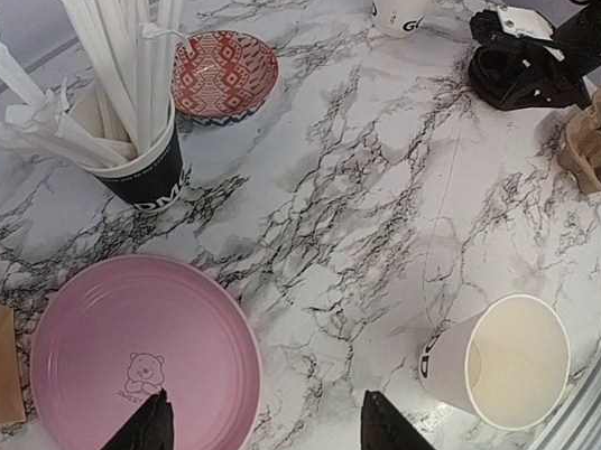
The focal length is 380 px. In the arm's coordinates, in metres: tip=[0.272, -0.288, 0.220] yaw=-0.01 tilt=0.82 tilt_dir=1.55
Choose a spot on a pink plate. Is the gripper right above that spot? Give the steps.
Pink plate: at (139, 326)
Spot straight below the gripper: (264, 381)
Offset right in the picture ≈ -0.105 m
Offset up in the picture ≈ 0.044 m
Picture right, in the arm's axes = (cos(yaw), sin(yaw)) = (cos(-0.01), sin(-0.01)) = (1.000, -0.010)
Picture up, in the arm's axes = (-sin(yaw), cos(yaw)) = (0.010, 1.000)
Move = offset right × picture right + offset up × picture up = -0.105 × (1.000, -0.010) + 0.044 × (0.010, 1.000) = (-0.105, 0.045) m
New position = tip + move = (0.272, -0.288) + (-0.105, 0.045) = (0.167, -0.243) m
Length of the move = √((-0.105)² + 0.045²) = 0.114 m
Lined up (within 0.02 m)? 0.114 ≥ 0.02, so no
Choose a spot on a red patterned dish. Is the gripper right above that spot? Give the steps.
Red patterned dish: at (224, 80)
Spot straight below the gripper: (264, 381)
Offset right in the picture ≈ -0.039 m
Offset up in the picture ≈ 0.299 m
Picture right, in the arm's axes = (cos(yaw), sin(yaw)) = (cos(-0.01), sin(-0.01)) = (1.000, -0.010)
Picture up, in the arm's axes = (-sin(yaw), cos(yaw)) = (0.010, 1.000)
Move = offset right × picture right + offset up × picture up = -0.039 × (1.000, -0.010) + 0.299 × (0.010, 1.000) = (-0.036, 0.299) m
New position = tip + move = (0.272, -0.288) + (-0.036, 0.299) = (0.236, 0.011) m
Length of the move = √((-0.036)² + 0.299²) = 0.301 m
Lined up (within 0.02 m)? 0.301 ≥ 0.02, so no
